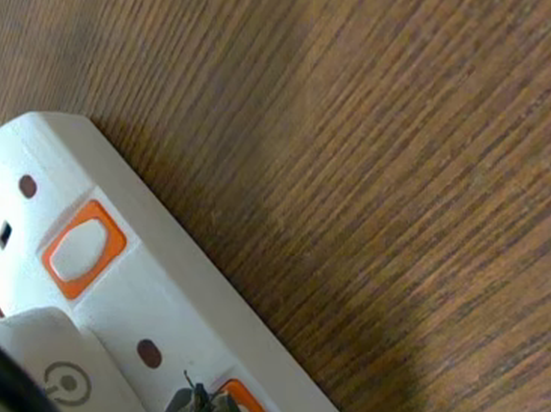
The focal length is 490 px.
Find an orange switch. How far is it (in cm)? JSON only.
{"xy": [88, 244], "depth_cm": 11.5}
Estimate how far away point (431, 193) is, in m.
0.090
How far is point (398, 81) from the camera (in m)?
0.091
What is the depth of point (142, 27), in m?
0.127
